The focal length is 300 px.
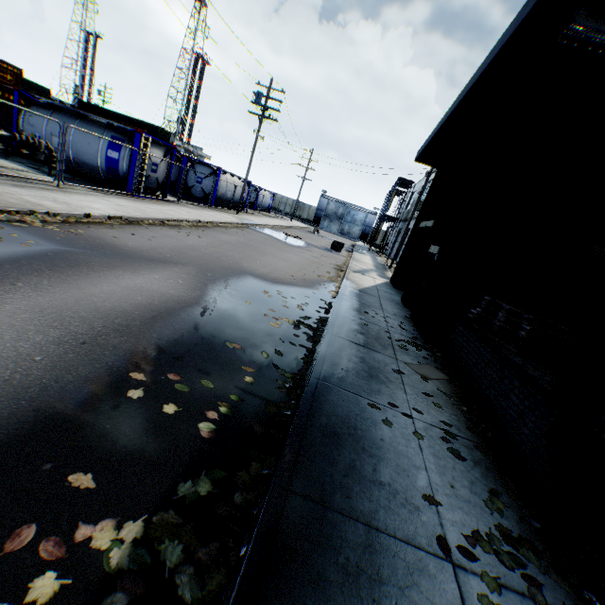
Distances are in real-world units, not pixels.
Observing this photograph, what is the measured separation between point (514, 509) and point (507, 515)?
7.4 inches

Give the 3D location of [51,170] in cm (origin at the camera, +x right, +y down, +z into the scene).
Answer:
(-1030, -541, 1241)

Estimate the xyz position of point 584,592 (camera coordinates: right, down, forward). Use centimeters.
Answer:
(223, 229, 239)

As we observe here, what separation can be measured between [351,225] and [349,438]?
2330 inches

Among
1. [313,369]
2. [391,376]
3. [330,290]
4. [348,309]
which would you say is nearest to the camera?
[313,369]

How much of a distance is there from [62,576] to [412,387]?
454 centimetres

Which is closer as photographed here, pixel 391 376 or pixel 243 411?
pixel 243 411

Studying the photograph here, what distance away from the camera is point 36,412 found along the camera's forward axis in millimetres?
2555

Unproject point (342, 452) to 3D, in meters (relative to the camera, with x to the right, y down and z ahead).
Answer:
(0.40, 1.49, 3.02)

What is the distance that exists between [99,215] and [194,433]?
896cm

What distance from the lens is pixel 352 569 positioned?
201cm

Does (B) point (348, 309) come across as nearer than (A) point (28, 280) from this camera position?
No

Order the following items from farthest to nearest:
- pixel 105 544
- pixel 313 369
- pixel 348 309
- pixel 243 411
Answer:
pixel 348 309
pixel 313 369
pixel 243 411
pixel 105 544

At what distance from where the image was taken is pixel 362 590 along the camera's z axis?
1917 mm

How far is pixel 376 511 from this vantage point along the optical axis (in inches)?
98.3

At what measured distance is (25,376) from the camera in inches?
113

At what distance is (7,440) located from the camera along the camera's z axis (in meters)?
2.26

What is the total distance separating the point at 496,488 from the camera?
3.27 metres

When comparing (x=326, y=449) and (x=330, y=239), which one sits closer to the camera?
(x=326, y=449)

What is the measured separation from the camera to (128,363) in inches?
139

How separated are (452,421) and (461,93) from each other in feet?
24.8

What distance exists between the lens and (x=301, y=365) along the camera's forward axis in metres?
4.84

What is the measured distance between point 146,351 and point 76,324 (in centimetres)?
99
